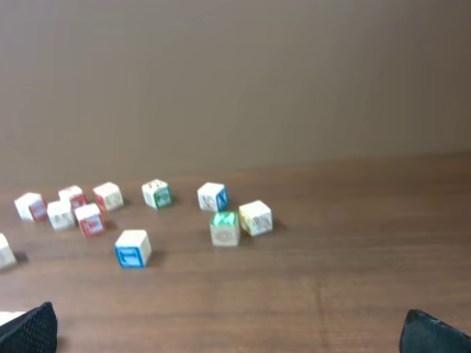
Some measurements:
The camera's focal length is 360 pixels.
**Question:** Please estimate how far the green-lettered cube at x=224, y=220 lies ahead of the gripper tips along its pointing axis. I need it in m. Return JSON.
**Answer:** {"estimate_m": 0.304}

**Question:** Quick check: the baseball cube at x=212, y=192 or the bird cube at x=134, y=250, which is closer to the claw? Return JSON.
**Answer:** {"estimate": "bird cube"}

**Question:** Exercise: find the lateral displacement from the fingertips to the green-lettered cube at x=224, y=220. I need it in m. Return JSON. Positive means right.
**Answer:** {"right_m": -0.008}

